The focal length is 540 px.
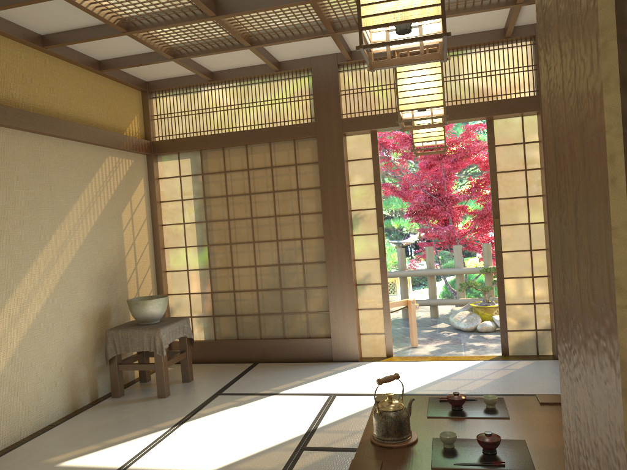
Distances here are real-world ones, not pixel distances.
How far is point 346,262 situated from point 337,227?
0.35m

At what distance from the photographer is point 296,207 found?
547 cm

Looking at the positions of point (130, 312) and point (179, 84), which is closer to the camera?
point (130, 312)

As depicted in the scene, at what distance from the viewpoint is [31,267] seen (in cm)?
406

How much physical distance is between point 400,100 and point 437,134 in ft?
3.85

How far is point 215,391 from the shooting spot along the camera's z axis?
15.2 feet

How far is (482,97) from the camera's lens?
5011 millimetres

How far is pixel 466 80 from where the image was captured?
5040mm

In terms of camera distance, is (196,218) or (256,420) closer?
(256,420)

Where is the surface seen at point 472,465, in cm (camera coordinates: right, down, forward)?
(64, 93, 219)

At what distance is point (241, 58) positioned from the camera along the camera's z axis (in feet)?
17.0

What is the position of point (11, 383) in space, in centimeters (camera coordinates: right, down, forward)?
(-212, 104, 380)

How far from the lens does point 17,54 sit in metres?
4.07

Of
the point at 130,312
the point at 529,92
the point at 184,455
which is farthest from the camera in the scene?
the point at 130,312

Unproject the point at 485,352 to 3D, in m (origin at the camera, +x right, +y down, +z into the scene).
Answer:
(1.80, 1.23, 5.70)

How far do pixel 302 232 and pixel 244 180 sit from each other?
82cm

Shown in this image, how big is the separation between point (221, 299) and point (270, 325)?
59 centimetres

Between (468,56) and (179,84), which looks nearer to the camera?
(468,56)

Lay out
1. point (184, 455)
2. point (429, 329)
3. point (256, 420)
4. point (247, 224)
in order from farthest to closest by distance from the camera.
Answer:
point (429, 329), point (247, 224), point (256, 420), point (184, 455)

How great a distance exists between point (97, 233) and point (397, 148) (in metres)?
5.56

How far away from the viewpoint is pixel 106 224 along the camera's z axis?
500cm

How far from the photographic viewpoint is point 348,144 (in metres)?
5.43

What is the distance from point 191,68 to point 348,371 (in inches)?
125
